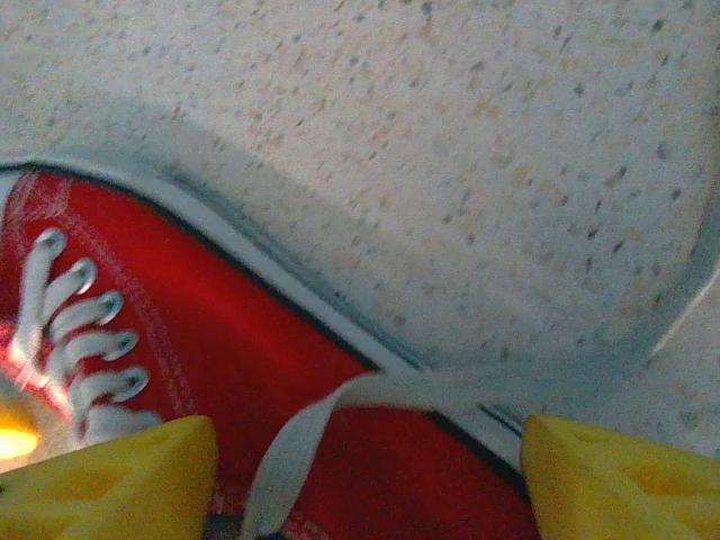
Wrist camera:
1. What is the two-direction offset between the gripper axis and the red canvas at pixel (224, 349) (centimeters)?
3.9 cm left; 0.1 cm up
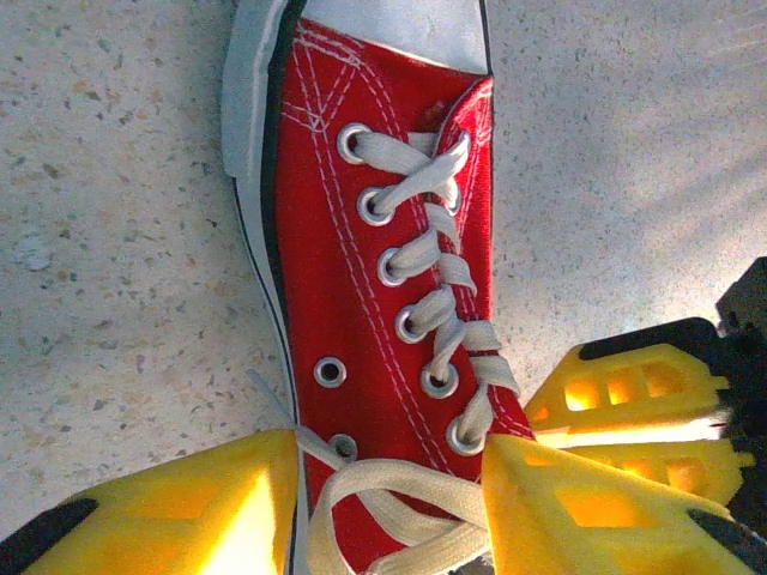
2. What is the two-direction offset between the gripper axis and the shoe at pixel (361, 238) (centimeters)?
0.7 cm left; 3.1 cm up
